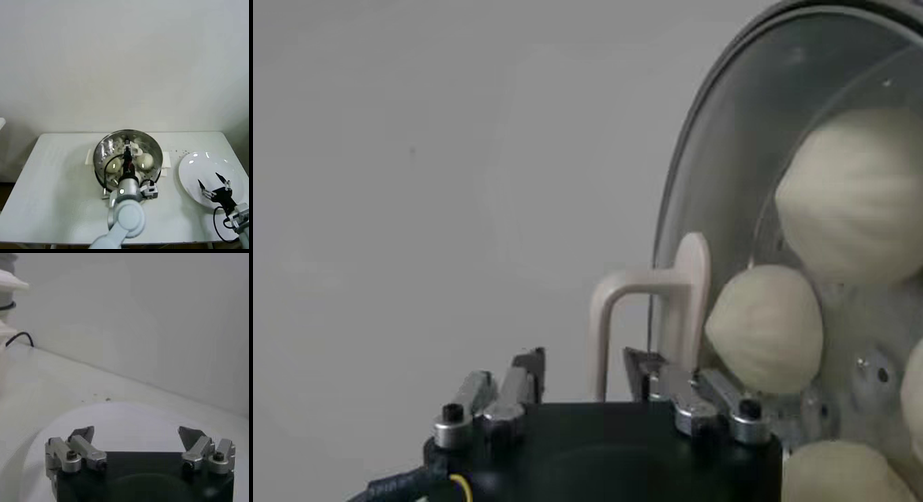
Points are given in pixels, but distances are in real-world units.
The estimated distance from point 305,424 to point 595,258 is 411 mm.
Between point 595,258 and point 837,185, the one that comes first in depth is point 837,185.
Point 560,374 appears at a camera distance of 537 mm.
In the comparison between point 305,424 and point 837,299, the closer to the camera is point 837,299.
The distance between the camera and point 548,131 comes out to 505 mm.
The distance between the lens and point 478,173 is 507 mm.
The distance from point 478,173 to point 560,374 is 255 mm.
